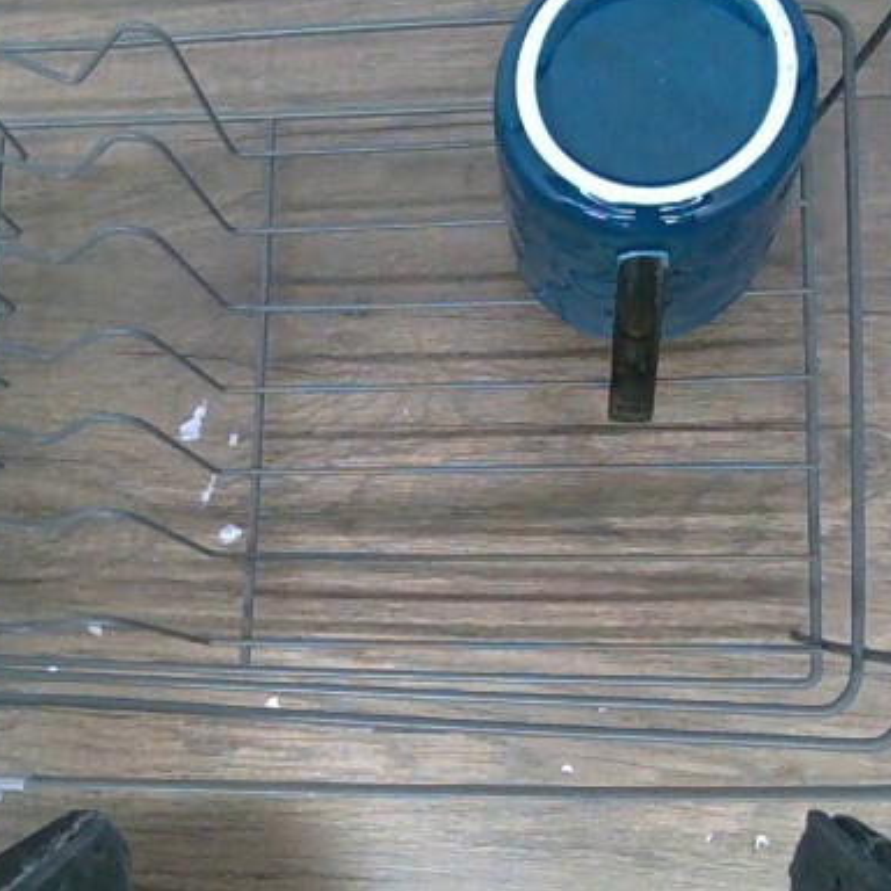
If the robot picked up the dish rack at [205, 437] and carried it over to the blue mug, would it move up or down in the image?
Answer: up
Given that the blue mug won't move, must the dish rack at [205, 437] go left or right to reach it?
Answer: right
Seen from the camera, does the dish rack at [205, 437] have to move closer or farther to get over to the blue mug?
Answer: closer
